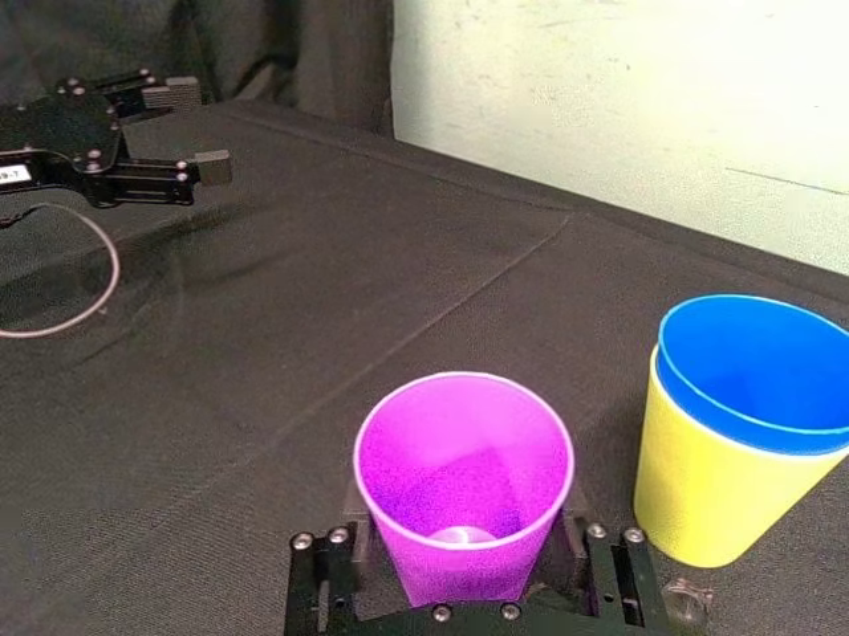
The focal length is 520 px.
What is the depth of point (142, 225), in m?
0.459
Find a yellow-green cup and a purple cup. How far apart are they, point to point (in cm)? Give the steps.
Yellow-green cup: at (717, 504), depth: about 17.2 cm
Purple cup: at (464, 492), depth: about 20.7 cm
Difference in the image plane: about 8.1 cm
Depth difference = 20.7 - 17.2 = 3.5 cm
Total distance = sqrt(difference in the image plane^2 + depth difference^2) = sqrt(8.1^2 + 3.5^2) = 8.8 cm
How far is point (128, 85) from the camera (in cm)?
32.2
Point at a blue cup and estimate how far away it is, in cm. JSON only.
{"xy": [756, 359], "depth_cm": 19.3}
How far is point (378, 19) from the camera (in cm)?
70.6
